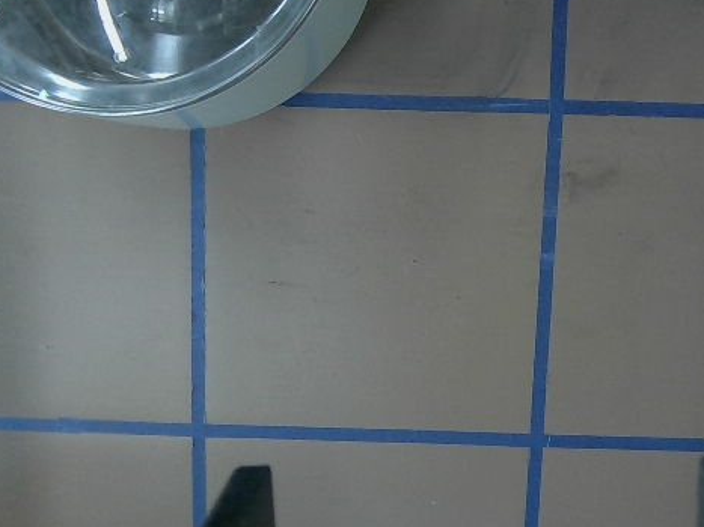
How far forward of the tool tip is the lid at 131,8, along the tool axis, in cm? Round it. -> ~28 centimeters.
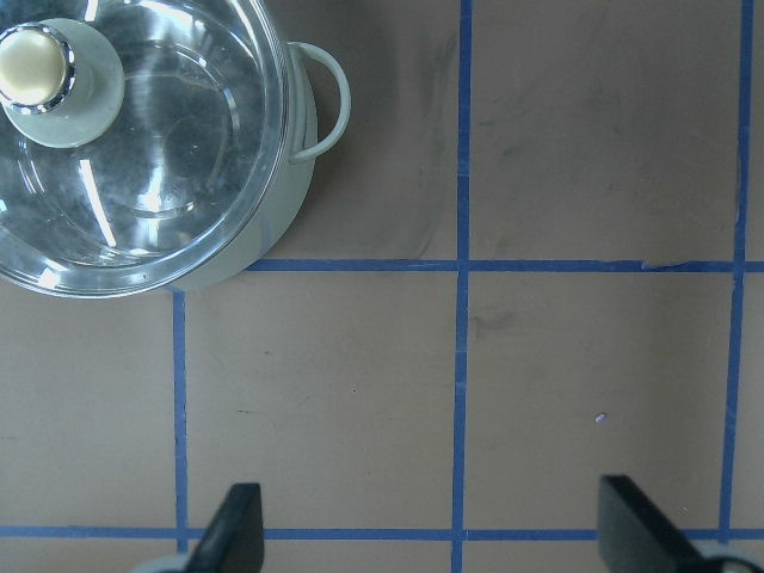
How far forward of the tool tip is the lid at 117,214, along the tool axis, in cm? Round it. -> ~26 centimeters.
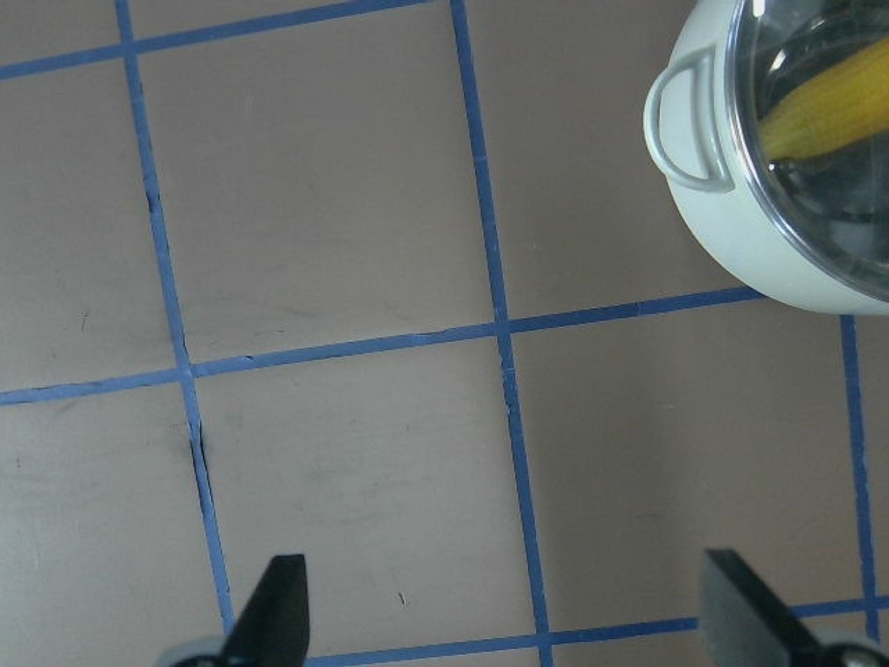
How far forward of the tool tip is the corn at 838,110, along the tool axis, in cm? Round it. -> ~21 centimeters.
